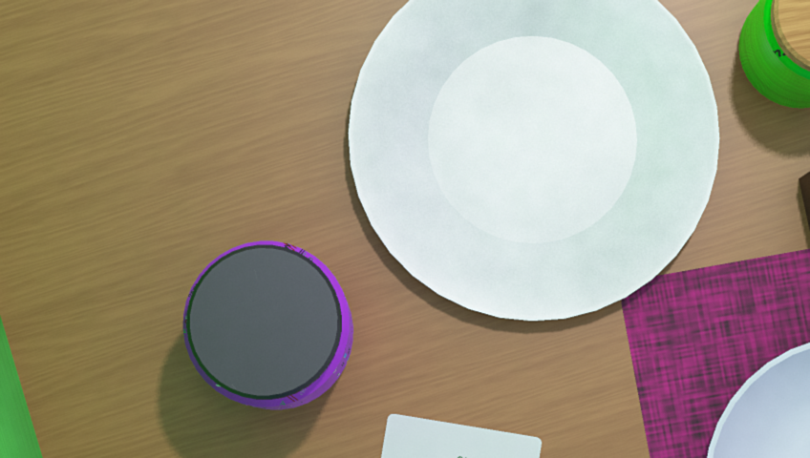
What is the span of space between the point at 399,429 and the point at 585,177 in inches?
6.83

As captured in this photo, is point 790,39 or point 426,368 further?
point 426,368

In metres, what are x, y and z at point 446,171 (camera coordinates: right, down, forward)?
(0.023, -0.032, 1.337)

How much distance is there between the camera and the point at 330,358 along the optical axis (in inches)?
47.83

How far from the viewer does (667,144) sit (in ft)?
4.369

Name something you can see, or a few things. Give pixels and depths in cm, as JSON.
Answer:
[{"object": "plate", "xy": [534, 149], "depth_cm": 133.8}]

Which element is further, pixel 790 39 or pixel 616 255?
pixel 616 255

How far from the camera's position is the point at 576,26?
134.1 centimetres

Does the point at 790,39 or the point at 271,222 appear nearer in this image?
the point at 790,39

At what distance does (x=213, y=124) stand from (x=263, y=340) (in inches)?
6.94

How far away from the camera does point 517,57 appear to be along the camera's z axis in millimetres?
1343

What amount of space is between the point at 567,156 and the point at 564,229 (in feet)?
0.135

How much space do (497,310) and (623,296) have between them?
69 millimetres

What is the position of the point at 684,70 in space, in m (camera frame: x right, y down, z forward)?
(0.154, -0.088, 1.329)

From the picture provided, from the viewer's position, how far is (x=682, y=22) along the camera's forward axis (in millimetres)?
1349

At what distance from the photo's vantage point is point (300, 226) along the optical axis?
4.391 feet

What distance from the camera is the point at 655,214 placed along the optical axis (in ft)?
4.351

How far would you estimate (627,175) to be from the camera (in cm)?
133.7
